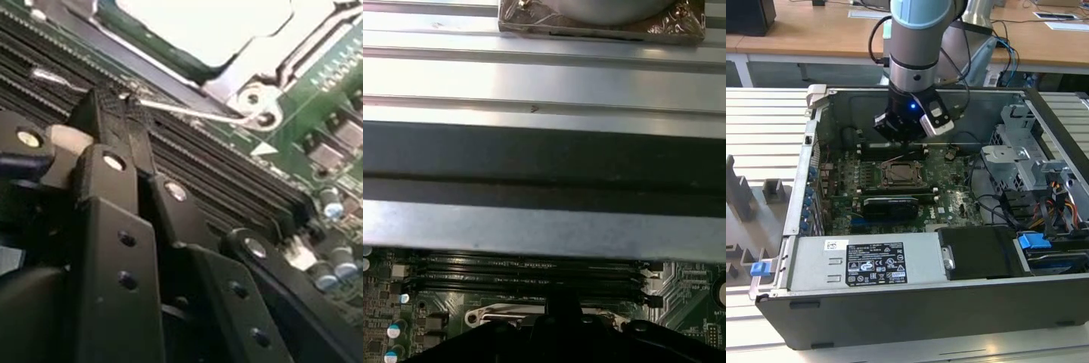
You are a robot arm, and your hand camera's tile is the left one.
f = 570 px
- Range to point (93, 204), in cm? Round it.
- That's 10 centimetres.
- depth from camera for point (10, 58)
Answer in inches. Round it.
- Roughly 6 inches.
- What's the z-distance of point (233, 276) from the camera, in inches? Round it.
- The camera is 4 inches from point (233, 276).
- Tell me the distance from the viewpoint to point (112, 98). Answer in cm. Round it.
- Depth: 15 centimetres.
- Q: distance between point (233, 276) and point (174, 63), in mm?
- 88 millimetres or so.
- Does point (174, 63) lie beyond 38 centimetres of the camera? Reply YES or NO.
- NO
